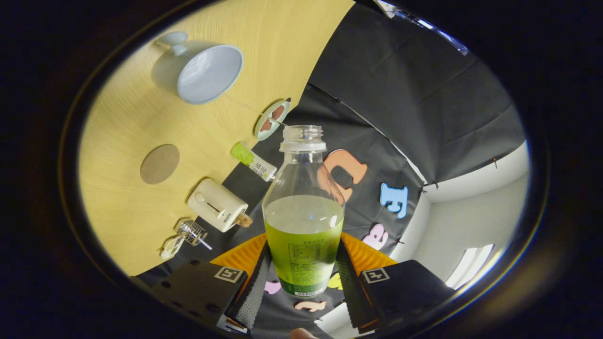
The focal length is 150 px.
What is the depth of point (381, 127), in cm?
92.2
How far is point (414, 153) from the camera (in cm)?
94.9
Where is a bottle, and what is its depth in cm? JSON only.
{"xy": [304, 203], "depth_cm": 10.2}
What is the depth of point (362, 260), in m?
0.089
